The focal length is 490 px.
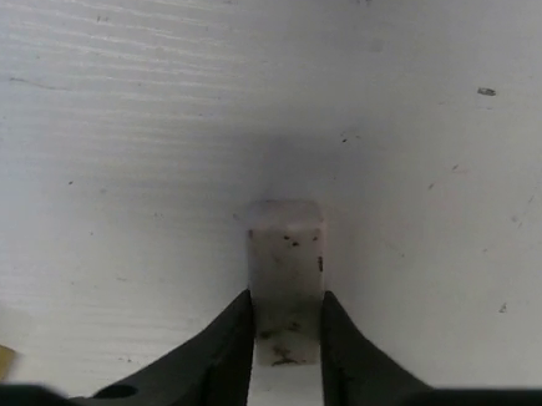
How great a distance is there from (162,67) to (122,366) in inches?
4.19

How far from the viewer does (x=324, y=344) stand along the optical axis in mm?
110

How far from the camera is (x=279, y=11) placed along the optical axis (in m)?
0.104

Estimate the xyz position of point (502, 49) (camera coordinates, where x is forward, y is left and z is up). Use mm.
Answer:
(106, -51, 34)

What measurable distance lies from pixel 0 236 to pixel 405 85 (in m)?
0.114

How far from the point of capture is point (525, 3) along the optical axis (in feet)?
0.331

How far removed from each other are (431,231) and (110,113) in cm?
8.8

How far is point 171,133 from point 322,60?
0.039 meters

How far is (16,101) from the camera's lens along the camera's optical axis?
0.385 ft

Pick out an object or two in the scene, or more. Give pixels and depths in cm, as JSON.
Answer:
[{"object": "white eraser", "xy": [285, 253], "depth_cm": 12.3}]

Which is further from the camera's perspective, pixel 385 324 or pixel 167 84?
pixel 385 324

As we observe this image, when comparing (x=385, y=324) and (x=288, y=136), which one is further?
(x=385, y=324)

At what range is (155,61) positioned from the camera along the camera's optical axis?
0.365 ft

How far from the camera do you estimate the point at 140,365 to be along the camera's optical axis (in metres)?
0.168

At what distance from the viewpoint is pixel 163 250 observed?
0.458ft

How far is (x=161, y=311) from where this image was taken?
0.501 ft

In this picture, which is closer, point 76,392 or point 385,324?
point 385,324

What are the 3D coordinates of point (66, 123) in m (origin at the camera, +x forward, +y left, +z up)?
(0.120, 0.048, 0.018)
